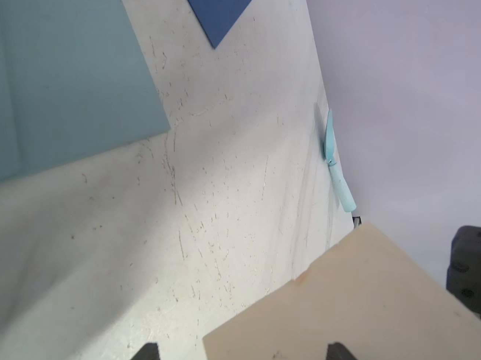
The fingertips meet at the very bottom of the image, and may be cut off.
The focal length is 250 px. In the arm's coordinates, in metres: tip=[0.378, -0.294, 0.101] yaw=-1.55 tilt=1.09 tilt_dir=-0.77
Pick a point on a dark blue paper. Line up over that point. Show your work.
Dark blue paper: at (219, 13)
Where the gripper would land: (132, 329)
Offset right in the image ≈ 0.057 m
Offset up in the image ≈ 0.253 m
Image right, in the arm's axes = (cos(yaw), sin(yaw)) = (cos(-1.55), sin(-1.55)) = (0.021, -1.000)
Image up, in the arm's axes = (-sin(yaw), cos(yaw)) = (1.000, 0.021)
Move = offset right * image right + offset up * image up = 0.057 * (0.021, -1.000) + 0.253 * (1.000, 0.021) = (0.254, -0.052) m
Goal = tip + move = (0.378, -0.294) + (0.254, -0.052) = (0.632, -0.346) m
Distance to move = sqrt(0.254^2 + (-0.052)^2) = 0.259 m
Already lined up (within 0.02 m)? 0.259 >= 0.02, so no
